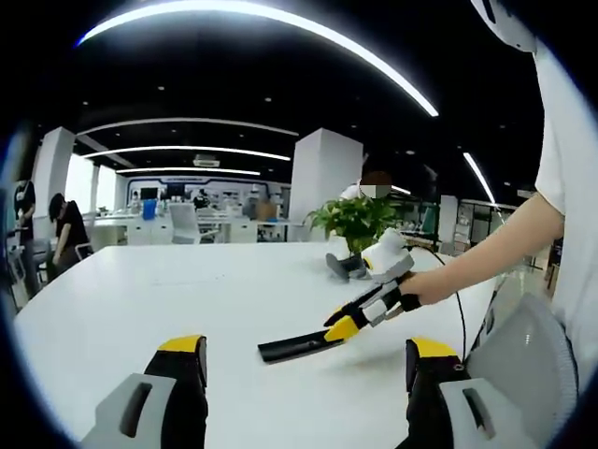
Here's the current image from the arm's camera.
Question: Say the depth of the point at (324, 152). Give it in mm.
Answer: 3127 millimetres, roughly.

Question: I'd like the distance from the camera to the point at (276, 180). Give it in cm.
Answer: About 562.0 centimetres.

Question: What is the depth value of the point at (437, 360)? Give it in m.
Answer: The depth is 0.068 metres.

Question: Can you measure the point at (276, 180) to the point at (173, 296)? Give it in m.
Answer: Estimated: 5.614 metres.

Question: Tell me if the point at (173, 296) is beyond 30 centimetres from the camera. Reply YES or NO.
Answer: YES.

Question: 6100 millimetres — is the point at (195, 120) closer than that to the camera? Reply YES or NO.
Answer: YES.

